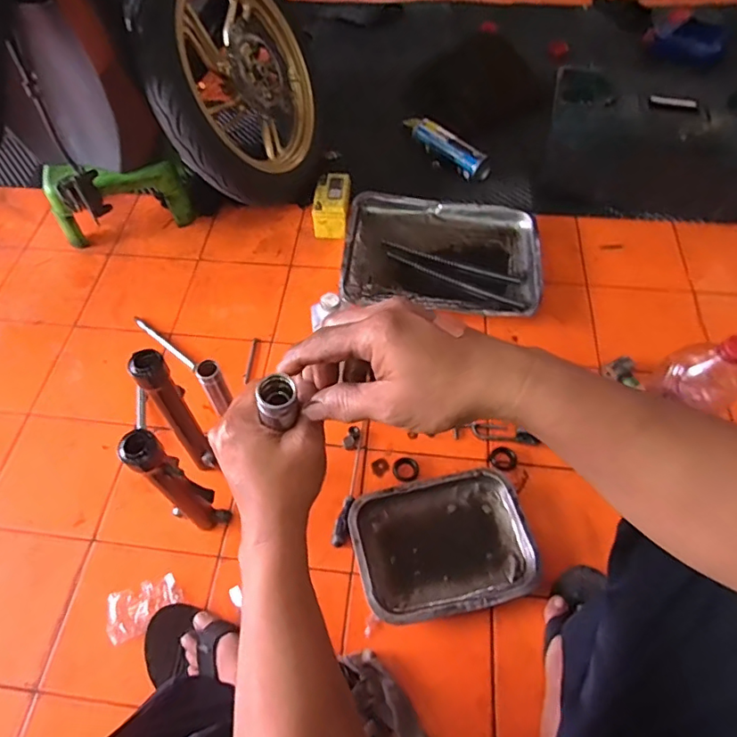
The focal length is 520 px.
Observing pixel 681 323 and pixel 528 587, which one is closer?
pixel 528 587

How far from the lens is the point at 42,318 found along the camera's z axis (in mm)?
999

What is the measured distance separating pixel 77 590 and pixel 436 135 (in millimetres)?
1170

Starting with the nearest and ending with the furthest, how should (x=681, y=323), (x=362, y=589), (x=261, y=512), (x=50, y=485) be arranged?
(x=261, y=512)
(x=362, y=589)
(x=50, y=485)
(x=681, y=323)

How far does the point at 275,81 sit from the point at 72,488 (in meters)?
0.884

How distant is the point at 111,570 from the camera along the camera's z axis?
73.8cm

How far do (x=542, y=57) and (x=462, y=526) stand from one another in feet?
4.676

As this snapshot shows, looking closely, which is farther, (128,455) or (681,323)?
(681,323)

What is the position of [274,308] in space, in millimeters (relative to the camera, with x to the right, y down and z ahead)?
(-193, -119, 1030)

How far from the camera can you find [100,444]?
33.47 inches

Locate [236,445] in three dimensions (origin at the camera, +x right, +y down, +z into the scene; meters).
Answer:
(-0.088, 0.051, 0.336)

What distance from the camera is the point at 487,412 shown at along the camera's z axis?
0.292m

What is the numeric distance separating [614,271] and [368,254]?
0.488 metres

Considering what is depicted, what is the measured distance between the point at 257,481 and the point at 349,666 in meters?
0.450

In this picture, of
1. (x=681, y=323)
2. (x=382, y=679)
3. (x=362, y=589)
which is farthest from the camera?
(x=681, y=323)

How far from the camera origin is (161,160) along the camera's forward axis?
1057 millimetres

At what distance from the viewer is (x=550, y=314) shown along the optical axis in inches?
39.96

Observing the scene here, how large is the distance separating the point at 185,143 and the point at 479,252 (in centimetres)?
61.0

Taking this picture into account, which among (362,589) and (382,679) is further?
(362,589)

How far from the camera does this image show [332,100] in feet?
4.835

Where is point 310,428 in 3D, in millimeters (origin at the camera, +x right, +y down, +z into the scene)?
(-39, 40, 338)

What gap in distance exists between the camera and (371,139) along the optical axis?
139.4 centimetres

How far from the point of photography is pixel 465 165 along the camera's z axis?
1.198 meters
